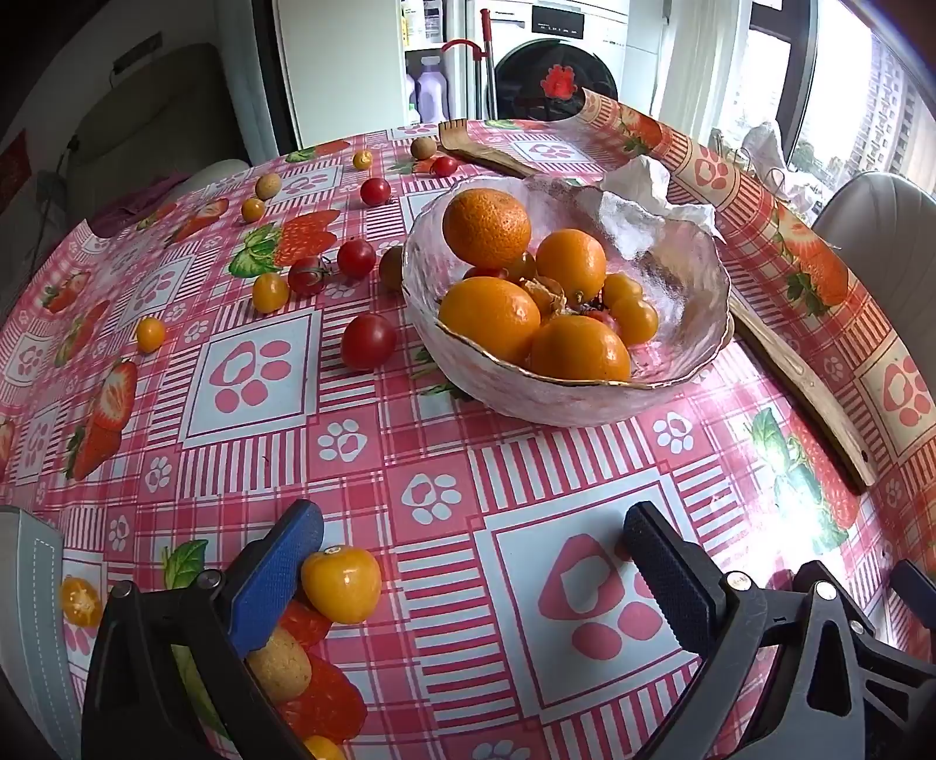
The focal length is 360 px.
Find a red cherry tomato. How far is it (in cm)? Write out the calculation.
Pixel: (368, 341)
Edge pixels: (368, 313), (368, 369)
Size in the image = 369 - 313 = 56 px
True size ≈ 2.3 cm
Distance from the camera = focal length * true size / size in the image = 360 * 2.3 / 56 = 14.8 cm
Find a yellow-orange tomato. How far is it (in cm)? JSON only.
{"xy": [339, 576], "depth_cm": 8.6}
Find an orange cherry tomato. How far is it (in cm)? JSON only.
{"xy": [271, 291], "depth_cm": 16.1}
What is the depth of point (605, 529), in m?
0.110
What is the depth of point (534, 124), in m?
0.370
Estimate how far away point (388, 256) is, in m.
0.163
